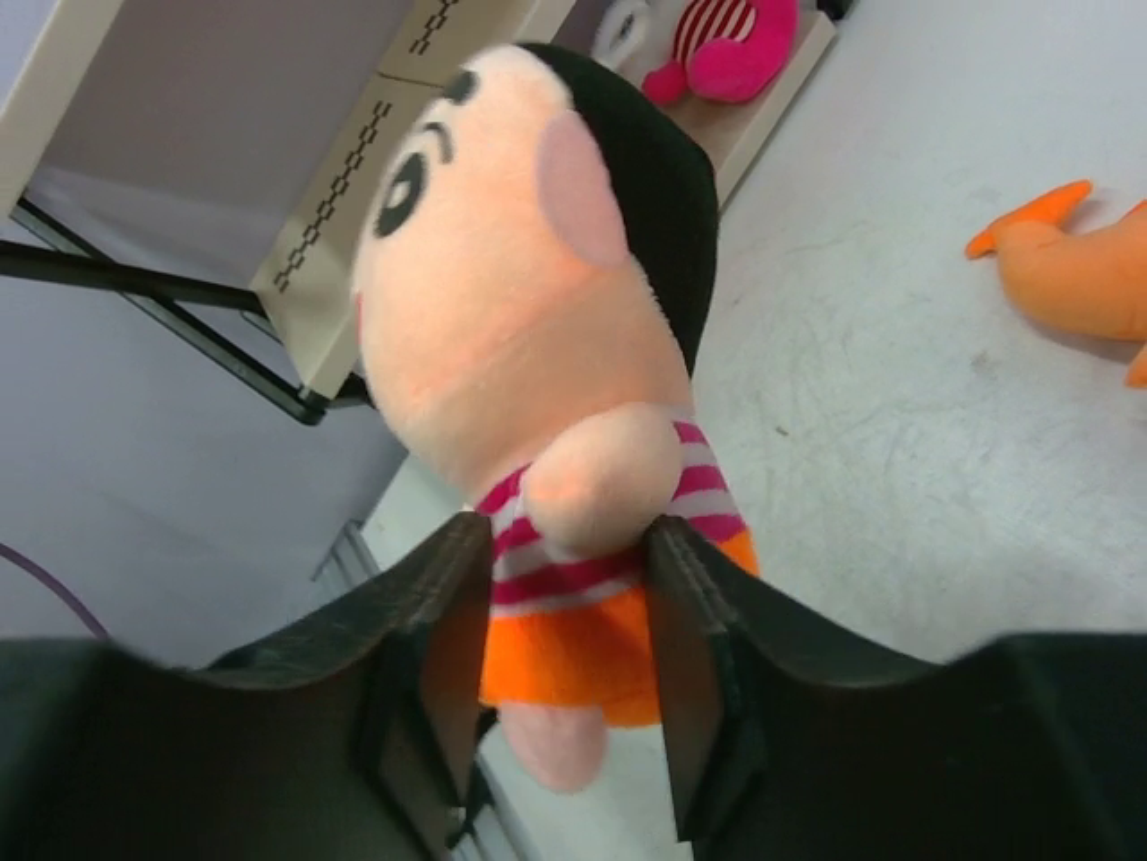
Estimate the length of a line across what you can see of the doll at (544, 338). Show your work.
True size: about 16.6 cm
Opposite edges: (513, 44), (591, 779)
Size in the image = sqrt((591 - 513)^2 + (779 - 44)^2) = 739 px
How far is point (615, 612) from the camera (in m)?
0.14
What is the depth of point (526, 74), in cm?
15.7
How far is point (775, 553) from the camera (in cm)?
45.9
